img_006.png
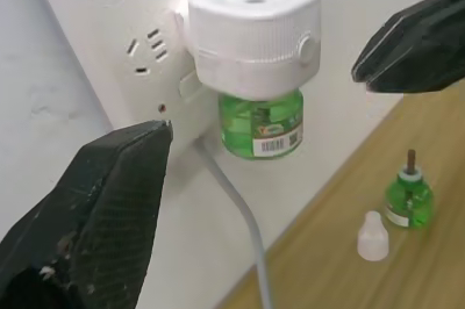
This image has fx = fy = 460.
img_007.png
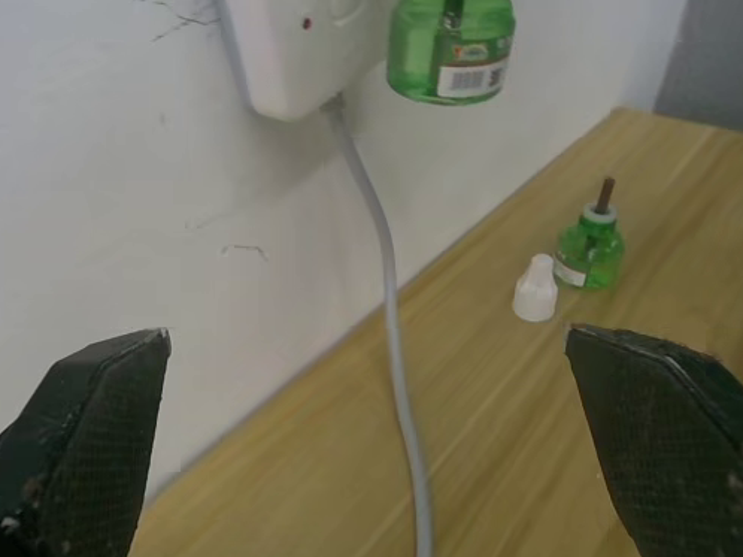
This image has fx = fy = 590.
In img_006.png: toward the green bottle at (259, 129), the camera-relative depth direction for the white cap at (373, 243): closer
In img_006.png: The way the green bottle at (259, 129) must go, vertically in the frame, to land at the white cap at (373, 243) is down.
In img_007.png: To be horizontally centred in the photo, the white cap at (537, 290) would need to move left.
